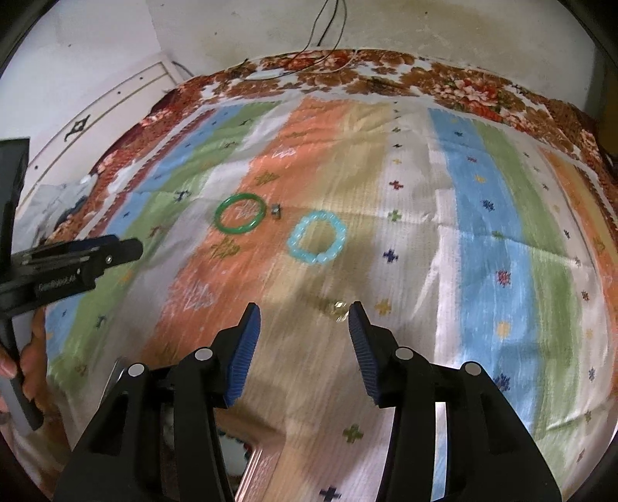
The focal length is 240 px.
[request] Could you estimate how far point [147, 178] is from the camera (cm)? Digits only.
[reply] 42.5
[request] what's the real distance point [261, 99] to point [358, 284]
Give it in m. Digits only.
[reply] 0.625
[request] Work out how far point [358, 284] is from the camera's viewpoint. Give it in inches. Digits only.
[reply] 9.0
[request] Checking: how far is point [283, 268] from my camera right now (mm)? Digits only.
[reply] 250
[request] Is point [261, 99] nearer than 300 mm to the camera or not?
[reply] no
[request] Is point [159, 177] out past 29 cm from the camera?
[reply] yes
